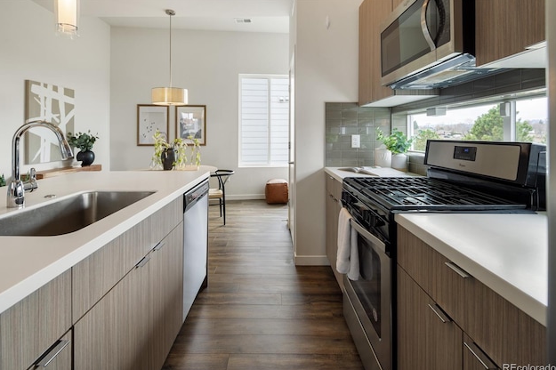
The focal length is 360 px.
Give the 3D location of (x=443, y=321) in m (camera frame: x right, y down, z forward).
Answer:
(0.44, 0.36, 0.95)

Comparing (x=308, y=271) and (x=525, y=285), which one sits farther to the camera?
(x=308, y=271)

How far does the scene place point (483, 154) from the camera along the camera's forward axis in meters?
1.67

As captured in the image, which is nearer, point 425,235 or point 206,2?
point 425,235

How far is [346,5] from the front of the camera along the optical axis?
3.14m

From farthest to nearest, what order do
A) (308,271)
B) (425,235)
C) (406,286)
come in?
(308,271) → (406,286) → (425,235)

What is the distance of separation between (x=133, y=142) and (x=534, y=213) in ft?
21.2

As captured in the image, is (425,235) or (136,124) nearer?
(425,235)

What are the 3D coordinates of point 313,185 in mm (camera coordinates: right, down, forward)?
(321, 4, 3242)

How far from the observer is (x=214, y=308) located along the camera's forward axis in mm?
2372

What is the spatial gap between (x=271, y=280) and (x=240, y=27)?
16.4 feet

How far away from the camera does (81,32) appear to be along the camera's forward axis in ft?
18.1

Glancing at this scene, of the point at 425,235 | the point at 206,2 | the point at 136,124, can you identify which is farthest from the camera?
the point at 136,124

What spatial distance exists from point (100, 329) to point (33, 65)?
483cm

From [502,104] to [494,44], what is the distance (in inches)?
25.3

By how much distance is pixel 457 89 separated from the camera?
2171mm

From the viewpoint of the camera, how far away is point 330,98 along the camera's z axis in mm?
3189

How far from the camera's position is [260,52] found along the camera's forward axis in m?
6.68

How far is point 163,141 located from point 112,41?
4493 mm

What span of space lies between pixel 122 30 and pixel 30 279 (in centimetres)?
693

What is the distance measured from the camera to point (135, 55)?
6498 mm

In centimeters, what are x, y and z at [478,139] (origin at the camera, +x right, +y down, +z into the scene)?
(115, -26, 208)

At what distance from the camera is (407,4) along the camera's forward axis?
183 cm
